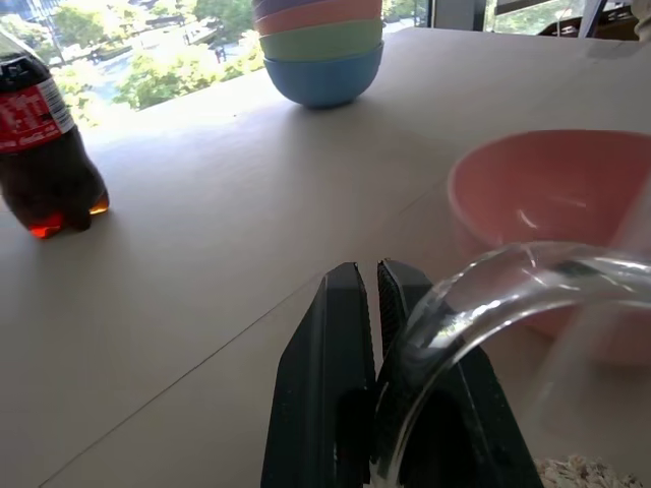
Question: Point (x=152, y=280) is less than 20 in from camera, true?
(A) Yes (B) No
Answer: A

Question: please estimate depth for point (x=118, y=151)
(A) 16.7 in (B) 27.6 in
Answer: A

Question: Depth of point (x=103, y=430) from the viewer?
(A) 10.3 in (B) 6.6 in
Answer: B

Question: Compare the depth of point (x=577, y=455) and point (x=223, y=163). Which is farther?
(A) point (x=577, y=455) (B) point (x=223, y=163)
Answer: B

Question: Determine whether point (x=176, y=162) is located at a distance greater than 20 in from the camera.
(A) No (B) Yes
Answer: A

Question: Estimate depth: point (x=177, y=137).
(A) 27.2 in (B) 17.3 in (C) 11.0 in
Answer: B

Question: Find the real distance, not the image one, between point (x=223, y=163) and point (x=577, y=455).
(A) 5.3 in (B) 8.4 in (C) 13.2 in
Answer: C

